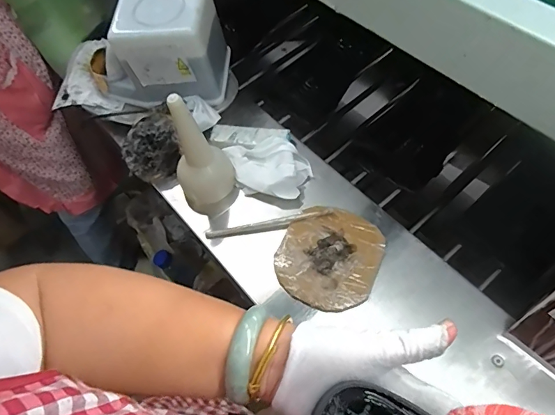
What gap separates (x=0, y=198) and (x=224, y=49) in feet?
2.667

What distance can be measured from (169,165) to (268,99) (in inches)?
10.12

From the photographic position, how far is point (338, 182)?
2.293 ft

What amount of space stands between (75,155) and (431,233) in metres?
0.842

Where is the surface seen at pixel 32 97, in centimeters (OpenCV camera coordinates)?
(-53.1, -23.9, 90.8)

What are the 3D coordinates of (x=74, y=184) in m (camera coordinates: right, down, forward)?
(-0.503, -0.058, 1.040)

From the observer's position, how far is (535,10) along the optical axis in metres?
0.342

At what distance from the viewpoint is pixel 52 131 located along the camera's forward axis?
0.962 meters

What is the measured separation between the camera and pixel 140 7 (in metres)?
0.684

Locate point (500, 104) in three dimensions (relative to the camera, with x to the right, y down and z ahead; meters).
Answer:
(0.210, -0.097, 0.393)

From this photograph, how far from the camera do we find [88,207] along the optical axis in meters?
1.092

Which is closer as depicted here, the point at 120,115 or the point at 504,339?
the point at 504,339

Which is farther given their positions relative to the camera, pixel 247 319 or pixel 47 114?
pixel 47 114

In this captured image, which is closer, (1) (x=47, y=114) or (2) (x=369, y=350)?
(2) (x=369, y=350)

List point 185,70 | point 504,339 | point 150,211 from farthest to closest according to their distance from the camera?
point 150,211, point 185,70, point 504,339

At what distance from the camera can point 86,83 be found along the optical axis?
0.811m

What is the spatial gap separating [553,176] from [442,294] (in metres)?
0.217

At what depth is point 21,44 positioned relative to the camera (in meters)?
0.888

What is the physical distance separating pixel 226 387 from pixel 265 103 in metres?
0.655

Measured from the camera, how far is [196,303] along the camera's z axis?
0.308m

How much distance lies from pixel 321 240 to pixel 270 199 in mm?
115

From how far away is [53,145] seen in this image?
0.957 m

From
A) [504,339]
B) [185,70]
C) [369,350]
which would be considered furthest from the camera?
[185,70]
